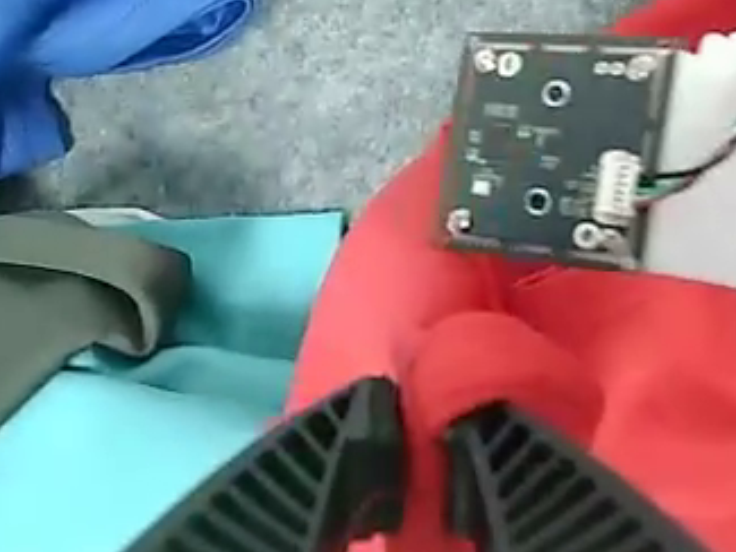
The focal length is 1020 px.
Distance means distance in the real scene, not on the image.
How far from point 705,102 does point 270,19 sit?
0.20 m

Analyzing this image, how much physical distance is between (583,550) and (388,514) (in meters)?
0.04

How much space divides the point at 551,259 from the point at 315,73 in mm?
173

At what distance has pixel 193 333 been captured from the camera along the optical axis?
307 mm

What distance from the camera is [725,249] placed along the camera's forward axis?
0.17m

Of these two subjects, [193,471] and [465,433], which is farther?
[193,471]

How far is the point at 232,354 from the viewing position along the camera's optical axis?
0.28 meters

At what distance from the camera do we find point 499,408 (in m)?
0.13

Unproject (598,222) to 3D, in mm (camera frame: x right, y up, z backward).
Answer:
(37, 9, -163)

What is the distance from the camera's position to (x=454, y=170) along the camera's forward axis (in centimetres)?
17.4

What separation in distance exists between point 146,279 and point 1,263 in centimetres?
3.9

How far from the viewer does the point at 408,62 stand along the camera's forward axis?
313 mm

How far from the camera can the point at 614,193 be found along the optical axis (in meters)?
0.16

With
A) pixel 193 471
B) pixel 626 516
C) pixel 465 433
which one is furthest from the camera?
pixel 193 471

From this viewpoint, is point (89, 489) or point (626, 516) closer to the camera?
point (626, 516)

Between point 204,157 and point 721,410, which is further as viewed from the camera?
point 204,157

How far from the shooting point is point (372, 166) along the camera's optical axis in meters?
0.31

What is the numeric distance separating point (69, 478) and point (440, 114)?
0.14 m

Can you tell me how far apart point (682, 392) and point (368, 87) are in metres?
0.13

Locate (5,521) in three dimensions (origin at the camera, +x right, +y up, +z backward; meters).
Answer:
(-0.083, -0.056, -0.249)

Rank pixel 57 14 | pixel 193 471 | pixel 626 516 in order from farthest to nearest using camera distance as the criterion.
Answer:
pixel 57 14
pixel 193 471
pixel 626 516

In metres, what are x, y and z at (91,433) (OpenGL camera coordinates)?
(-0.065, -0.037, -0.254)

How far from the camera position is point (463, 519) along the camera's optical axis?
0.12m
